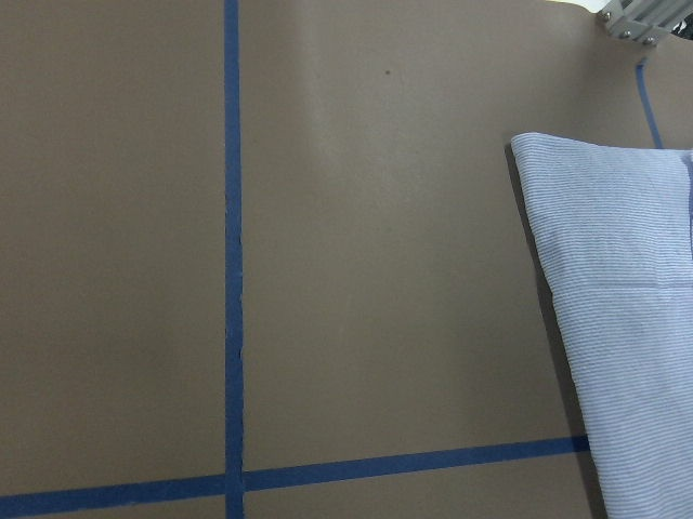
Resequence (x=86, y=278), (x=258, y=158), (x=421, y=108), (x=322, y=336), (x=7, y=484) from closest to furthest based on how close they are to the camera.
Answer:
(x=7, y=484)
(x=86, y=278)
(x=322, y=336)
(x=258, y=158)
(x=421, y=108)

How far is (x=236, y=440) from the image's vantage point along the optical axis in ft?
0.89

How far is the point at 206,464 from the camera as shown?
261mm

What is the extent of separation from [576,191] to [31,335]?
38.9cm

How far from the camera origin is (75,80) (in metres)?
0.31

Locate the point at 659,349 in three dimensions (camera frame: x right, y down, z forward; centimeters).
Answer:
(23.8, 6.7, 38.3)

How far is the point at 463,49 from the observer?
430mm

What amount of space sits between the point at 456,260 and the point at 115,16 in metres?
0.28

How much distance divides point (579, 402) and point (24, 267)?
352 millimetres

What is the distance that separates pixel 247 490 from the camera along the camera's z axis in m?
0.26

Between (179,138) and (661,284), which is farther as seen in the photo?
(661,284)

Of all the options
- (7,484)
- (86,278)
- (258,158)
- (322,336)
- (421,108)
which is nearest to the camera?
(7,484)

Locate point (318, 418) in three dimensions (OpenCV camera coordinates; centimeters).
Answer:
(-1.6, 8.9, 28.7)

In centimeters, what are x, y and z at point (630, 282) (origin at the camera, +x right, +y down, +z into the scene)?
(22.5, 1.6, 39.9)

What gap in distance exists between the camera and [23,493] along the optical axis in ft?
0.76

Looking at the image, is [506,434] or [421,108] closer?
[506,434]

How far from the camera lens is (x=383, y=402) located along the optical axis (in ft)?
0.99

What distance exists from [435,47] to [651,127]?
230 millimetres

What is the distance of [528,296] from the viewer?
1.196 feet

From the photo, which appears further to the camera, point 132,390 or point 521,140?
point 521,140

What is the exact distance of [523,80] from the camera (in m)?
0.44

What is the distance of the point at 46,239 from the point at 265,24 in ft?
0.71

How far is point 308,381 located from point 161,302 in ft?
0.31
